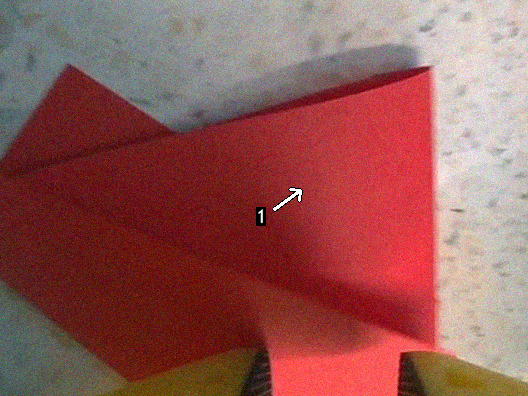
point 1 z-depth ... 0.09 meters
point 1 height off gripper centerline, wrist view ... Up 0.03 meters
